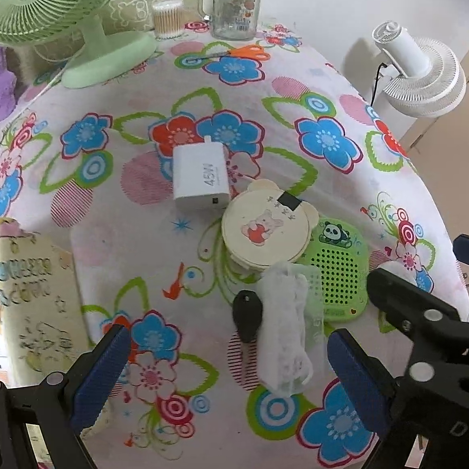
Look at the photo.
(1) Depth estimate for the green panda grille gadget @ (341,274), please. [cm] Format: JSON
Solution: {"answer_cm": 19.7}
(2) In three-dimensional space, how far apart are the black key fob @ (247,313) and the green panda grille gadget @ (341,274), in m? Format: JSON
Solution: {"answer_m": 0.089}
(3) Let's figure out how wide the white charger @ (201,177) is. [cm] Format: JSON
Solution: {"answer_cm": 4.6}
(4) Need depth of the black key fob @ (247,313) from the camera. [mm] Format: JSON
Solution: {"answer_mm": 177}
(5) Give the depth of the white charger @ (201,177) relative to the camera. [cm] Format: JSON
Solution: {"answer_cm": 19.5}
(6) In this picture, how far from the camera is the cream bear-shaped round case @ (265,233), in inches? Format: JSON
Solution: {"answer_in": 7.8}
